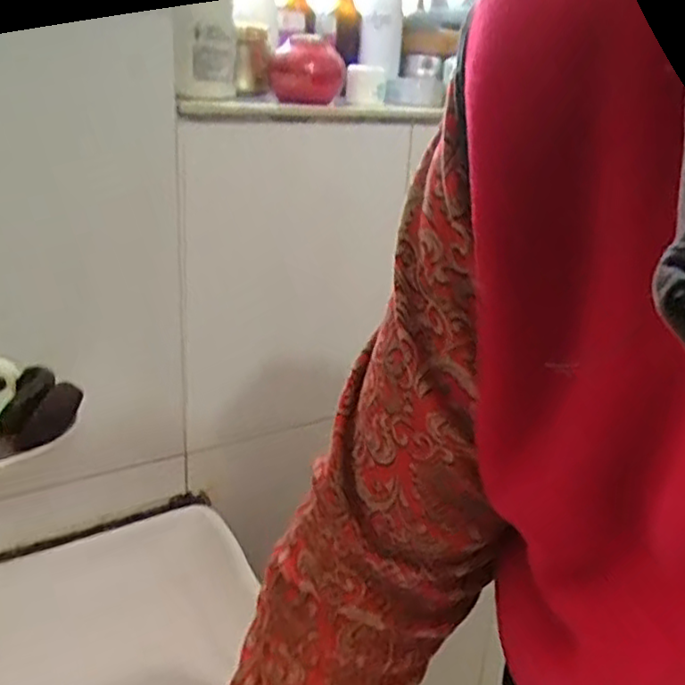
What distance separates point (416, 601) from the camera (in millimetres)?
347

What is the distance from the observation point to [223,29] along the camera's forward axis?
0.667 meters

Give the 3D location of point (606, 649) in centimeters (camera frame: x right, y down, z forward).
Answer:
(8.7, 10.1, 23.1)

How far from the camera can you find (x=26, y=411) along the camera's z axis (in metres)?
0.523

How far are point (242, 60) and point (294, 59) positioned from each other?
2.52 inches

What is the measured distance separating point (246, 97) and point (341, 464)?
20.17 inches

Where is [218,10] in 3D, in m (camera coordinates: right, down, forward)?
(-0.115, -0.309, 0.650)

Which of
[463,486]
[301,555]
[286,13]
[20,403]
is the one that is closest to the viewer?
[463,486]

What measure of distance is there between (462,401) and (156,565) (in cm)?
50.0

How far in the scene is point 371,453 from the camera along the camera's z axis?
0.323m

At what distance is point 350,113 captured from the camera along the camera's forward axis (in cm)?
68.7

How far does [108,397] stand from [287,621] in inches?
12.74

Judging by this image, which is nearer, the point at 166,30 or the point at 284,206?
the point at 166,30

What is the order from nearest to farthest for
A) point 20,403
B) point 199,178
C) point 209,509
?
point 20,403 < point 199,178 < point 209,509

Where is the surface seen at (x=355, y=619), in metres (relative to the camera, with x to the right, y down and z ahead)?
(0.006, 0.136, 0.344)

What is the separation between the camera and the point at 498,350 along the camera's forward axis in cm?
23.4

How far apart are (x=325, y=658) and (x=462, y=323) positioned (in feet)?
0.626

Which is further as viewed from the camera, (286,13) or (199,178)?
(286,13)

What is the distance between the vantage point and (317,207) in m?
0.763

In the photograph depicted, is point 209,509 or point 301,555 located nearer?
point 301,555

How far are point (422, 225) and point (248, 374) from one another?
0.477m

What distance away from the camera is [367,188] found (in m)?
0.739

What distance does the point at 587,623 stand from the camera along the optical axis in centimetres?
23.7
